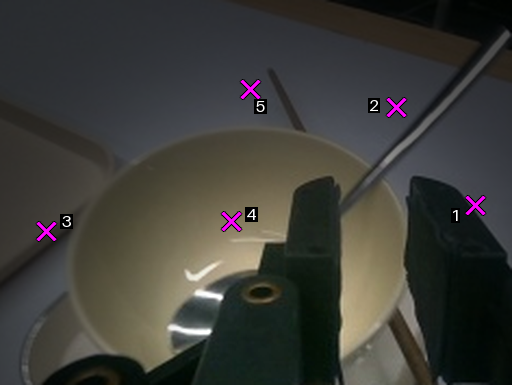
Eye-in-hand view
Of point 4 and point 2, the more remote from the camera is point 2.
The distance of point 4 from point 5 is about 15.8 cm.
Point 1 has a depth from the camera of 26.7 cm.
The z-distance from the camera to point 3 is 25.6 cm.
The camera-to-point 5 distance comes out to 36.2 cm.
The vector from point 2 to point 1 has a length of 10.6 cm.
